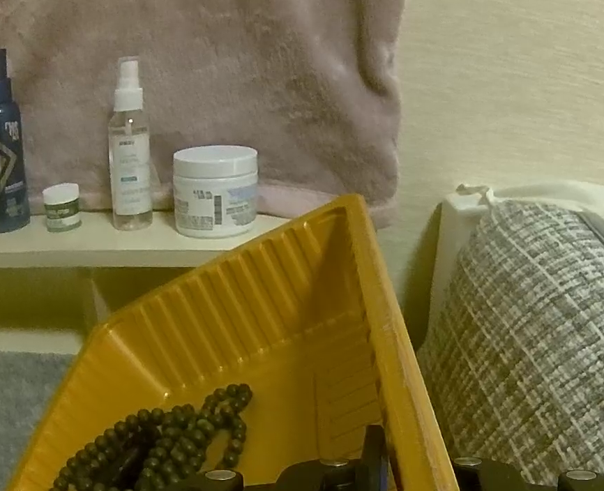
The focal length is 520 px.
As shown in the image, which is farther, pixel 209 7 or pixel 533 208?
pixel 209 7

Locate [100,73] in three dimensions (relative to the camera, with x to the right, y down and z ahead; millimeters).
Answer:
(-162, -137, 374)

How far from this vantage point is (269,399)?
0.852ft

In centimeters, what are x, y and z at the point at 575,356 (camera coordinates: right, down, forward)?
(12.0, 4.8, 20.3)

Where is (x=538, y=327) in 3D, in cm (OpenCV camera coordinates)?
(11.2, 3.8, 22.6)

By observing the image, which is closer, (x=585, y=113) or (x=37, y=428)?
(x=37, y=428)

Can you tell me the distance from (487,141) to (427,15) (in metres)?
0.124

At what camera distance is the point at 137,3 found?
35.5 centimetres

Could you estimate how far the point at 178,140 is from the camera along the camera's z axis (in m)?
0.392

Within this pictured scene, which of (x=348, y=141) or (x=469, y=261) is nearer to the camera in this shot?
(x=469, y=261)

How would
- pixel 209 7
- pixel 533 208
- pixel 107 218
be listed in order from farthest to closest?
pixel 107 218, pixel 209 7, pixel 533 208

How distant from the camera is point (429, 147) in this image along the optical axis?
437 millimetres

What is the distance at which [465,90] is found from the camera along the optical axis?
16.45 inches

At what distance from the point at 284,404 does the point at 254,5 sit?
10.79 inches

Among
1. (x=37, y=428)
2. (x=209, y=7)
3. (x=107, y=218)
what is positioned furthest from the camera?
(x=107, y=218)

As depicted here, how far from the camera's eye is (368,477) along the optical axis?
0.088 m

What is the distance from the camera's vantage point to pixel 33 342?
0.407 meters

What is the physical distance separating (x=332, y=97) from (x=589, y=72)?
241mm

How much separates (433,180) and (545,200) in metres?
0.157

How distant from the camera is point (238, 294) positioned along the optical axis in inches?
12.85

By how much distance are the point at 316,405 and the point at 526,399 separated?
0.322 ft

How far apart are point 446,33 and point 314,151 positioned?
0.498ft

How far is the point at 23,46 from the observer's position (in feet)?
1.188
